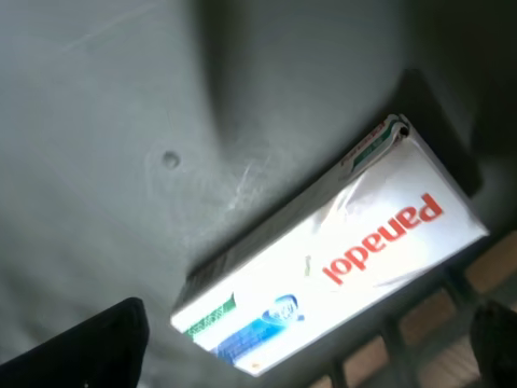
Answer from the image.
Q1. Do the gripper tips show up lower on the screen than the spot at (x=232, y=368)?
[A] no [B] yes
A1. A

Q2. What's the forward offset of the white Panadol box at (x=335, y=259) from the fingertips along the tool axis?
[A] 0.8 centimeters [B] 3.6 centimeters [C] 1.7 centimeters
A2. B

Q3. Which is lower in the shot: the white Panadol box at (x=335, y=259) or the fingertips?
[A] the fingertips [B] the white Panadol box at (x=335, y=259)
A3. A

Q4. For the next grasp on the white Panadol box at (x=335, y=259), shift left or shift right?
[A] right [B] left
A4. A

